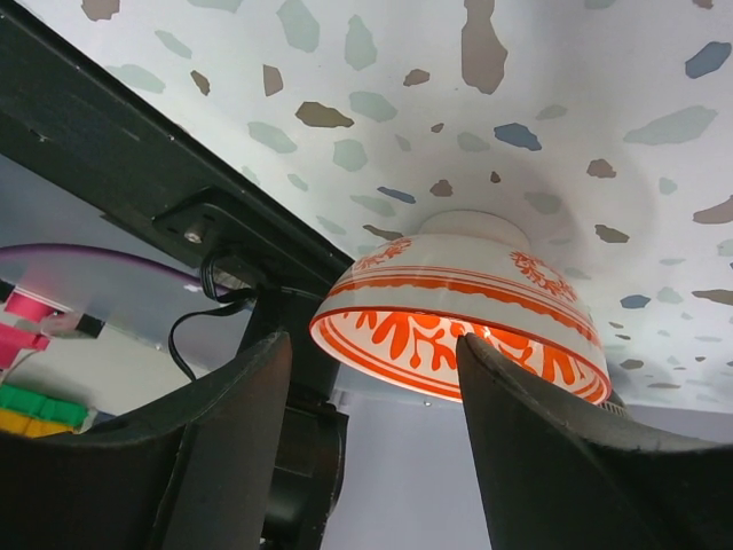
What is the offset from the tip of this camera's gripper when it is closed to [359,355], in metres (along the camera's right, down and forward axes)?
(-0.007, 0.017, 0.067)

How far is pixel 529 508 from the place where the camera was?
0.247 ft

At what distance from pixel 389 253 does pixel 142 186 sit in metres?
0.15

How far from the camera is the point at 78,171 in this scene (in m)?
0.23

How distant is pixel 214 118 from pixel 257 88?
0.097ft

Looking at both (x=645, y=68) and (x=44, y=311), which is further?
(x=44, y=311)

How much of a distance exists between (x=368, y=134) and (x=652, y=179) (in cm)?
9.4

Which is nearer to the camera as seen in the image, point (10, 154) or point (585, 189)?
point (585, 189)

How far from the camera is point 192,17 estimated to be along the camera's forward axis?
0.430 feet

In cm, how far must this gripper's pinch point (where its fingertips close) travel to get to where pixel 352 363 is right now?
7.1

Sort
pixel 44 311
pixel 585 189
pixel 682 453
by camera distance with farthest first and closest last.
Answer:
1. pixel 44 311
2. pixel 585 189
3. pixel 682 453

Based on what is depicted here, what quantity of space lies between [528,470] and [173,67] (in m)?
0.16

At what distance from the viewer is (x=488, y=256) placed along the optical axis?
0.475 feet

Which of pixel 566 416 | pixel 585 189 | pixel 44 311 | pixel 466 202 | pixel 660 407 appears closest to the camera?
pixel 566 416

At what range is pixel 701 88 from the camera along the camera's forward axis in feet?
0.36

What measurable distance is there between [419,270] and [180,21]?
10.4 cm

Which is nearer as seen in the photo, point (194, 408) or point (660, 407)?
point (194, 408)

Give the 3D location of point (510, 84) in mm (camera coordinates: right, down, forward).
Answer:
(37, -55, 124)

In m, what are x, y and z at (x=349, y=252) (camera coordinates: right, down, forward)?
(-0.014, -0.016, 0.245)

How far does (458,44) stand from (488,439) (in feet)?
0.33

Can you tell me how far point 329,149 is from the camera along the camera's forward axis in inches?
6.70

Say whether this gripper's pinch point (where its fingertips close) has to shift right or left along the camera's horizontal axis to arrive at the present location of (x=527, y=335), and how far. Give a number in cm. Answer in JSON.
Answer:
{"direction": "right", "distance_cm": 4.4}

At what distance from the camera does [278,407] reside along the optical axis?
0.12 meters

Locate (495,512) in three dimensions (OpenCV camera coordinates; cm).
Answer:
(2.6, 5.0, 9.8)

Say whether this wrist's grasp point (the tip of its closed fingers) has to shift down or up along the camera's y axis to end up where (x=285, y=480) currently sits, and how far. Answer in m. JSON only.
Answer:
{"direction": "down", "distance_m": 0.076}

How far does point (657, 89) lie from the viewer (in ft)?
0.37

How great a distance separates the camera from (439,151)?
155 mm
